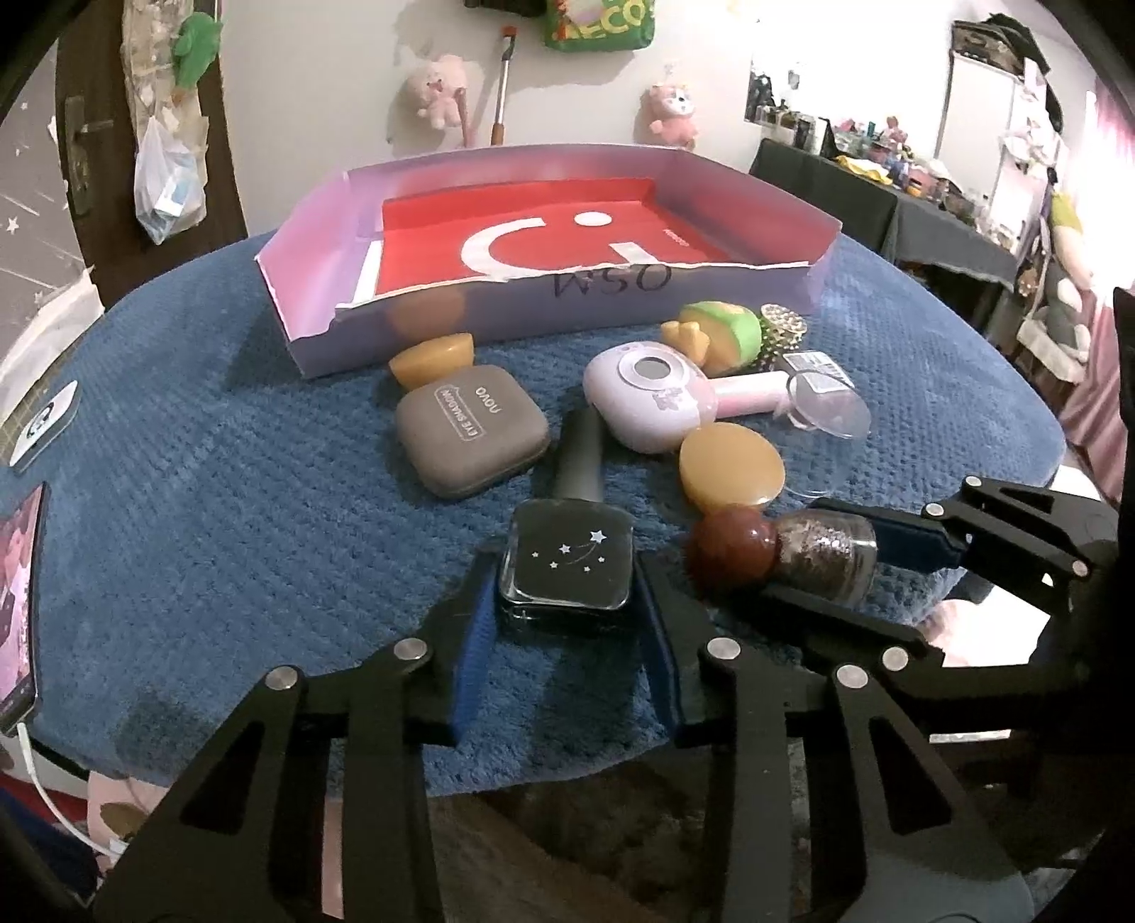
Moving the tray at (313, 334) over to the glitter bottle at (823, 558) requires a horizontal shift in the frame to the right.
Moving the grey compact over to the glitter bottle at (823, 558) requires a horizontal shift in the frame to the right.
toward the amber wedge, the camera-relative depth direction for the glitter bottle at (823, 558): farther
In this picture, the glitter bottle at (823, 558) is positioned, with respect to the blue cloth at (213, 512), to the right.
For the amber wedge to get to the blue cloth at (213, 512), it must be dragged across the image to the left.
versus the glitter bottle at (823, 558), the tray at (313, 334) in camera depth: farther
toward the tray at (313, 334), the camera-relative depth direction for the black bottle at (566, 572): farther
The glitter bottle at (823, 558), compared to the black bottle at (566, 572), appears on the right side in the image.
